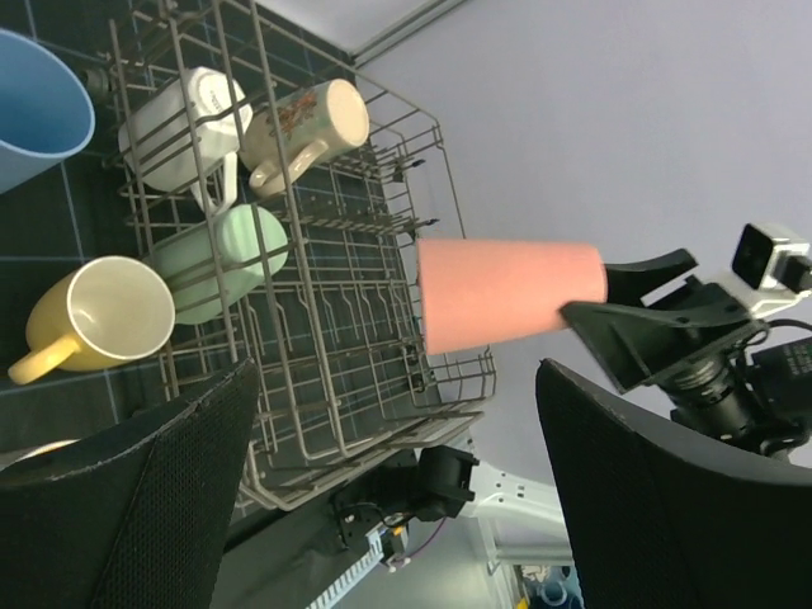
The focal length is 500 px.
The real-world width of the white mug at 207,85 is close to 9.1 cm.
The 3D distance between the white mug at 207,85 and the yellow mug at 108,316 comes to 21.3 cm.
